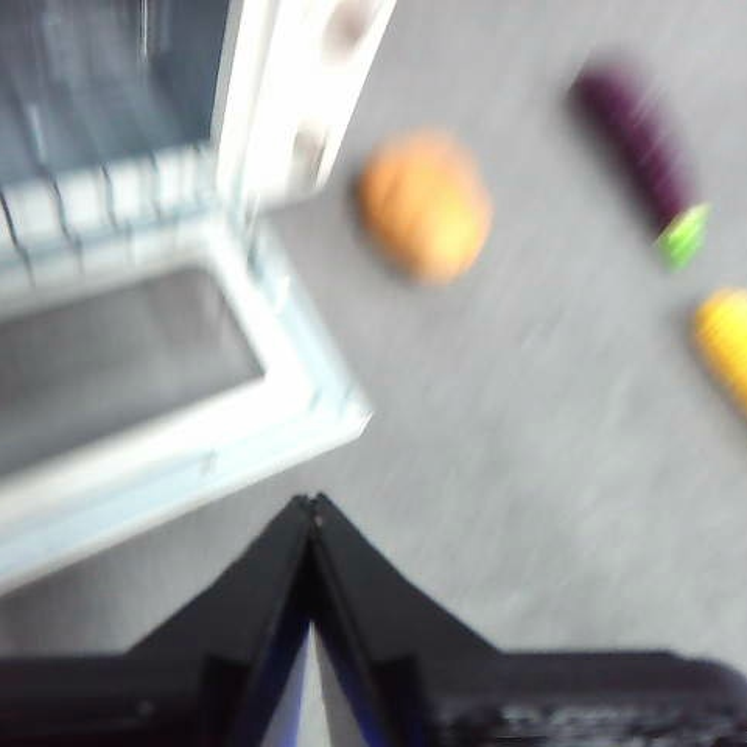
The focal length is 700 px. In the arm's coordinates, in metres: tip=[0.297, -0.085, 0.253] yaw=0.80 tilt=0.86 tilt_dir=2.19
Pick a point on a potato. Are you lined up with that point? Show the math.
Potato: at (425, 207)
Where the gripper would land if lowered vertically: (208, 672)
Error right in the picture ≈ 0.108 m
Error up in the picture ≈ 0.251 m
Picture right, in the arm's axes = (cos(yaw), sin(yaw)) = (cos(0.80), sin(0.80)) = (0.697, 0.717)
Picture up, in the arm's axes = (-sin(yaw), cos(yaw)) = (-0.717, 0.697)
Move = error right × picture right + error up × picture up = 0.108 × (0.697, 0.717) + 0.251 × (-0.717, 0.697) = (-0.105, 0.252) m
Target = tip + move = (0.297, -0.085) + (-0.105, 0.252) = (0.192, 0.167) m
Length of the move = √((-0.105)² + 0.252²) = 0.273 m
Lined up (within 0.02 m)? 0.273 ≥ 0.02, so no
